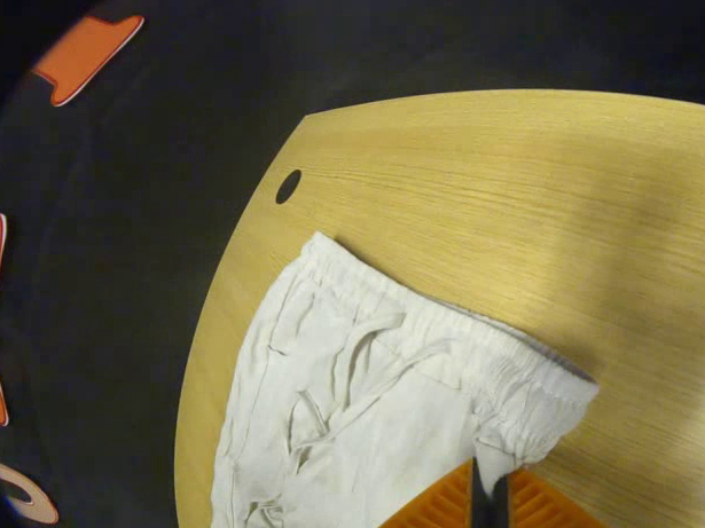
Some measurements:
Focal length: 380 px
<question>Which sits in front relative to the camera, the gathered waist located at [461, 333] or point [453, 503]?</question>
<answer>Point [453, 503]</answer>
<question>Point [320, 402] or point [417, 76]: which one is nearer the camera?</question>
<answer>Point [320, 402]</answer>
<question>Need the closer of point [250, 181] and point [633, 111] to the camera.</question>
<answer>Point [633, 111]</answer>
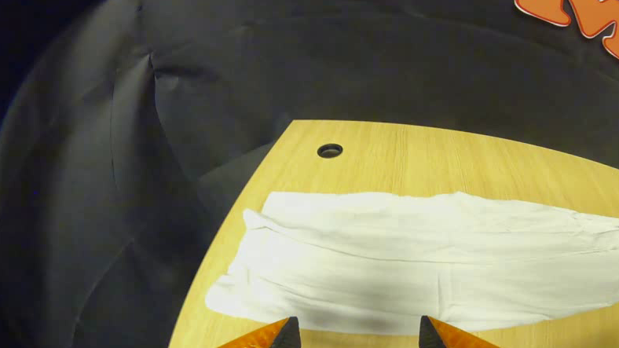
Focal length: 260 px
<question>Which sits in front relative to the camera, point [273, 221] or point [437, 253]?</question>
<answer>Point [437, 253]</answer>
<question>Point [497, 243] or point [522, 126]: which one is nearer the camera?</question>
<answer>Point [497, 243]</answer>
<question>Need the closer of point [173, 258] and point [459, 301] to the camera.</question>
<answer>Point [459, 301]</answer>
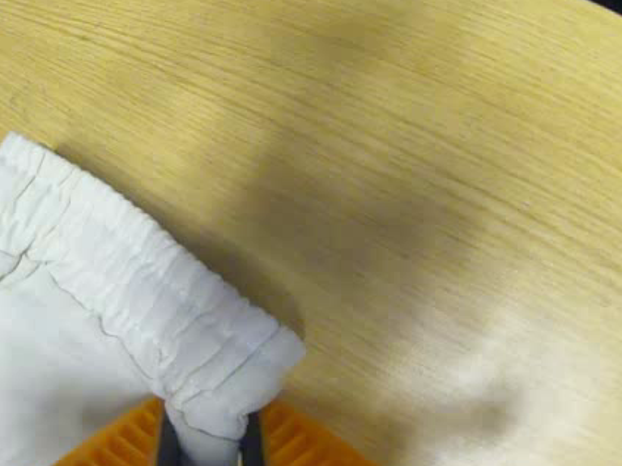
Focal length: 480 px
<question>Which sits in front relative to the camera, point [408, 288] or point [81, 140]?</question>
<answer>Point [408, 288]</answer>
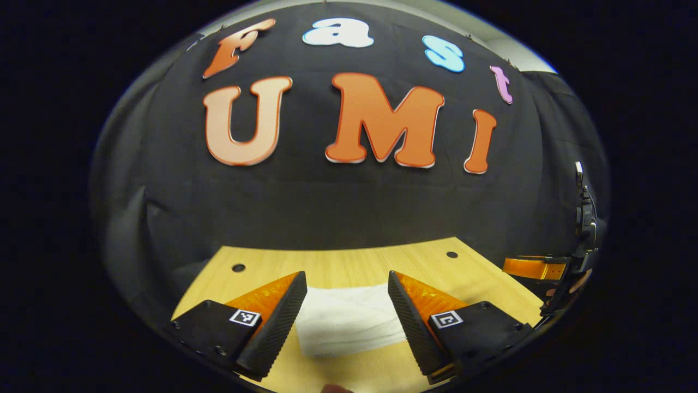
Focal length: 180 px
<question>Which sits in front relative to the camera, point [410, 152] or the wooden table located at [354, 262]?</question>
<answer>Point [410, 152]</answer>
